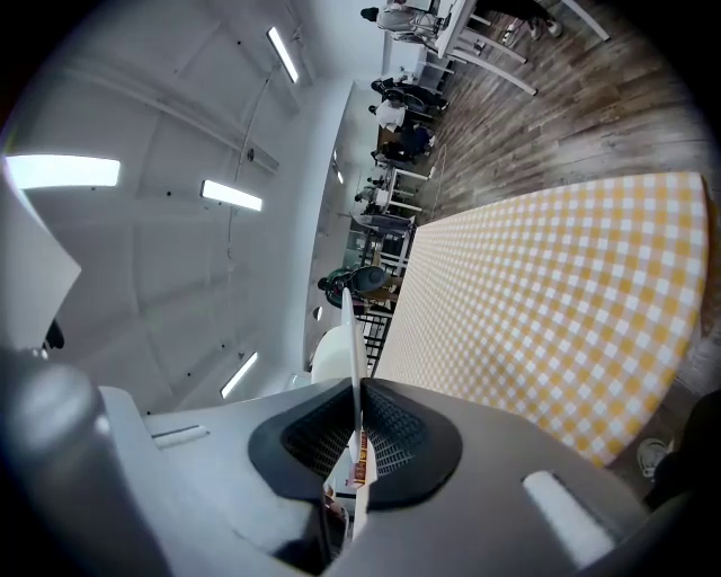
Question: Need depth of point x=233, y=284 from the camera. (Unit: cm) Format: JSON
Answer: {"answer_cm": 310.3}

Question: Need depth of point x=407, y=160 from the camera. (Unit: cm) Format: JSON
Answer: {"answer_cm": 395.1}

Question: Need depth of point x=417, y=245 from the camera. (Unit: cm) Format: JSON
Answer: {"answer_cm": 70.6}

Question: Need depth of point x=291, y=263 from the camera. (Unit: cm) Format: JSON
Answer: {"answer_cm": 371.8}

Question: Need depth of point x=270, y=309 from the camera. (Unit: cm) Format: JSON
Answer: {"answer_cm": 404.0}

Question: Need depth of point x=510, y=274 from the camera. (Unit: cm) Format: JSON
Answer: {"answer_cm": 19.5}

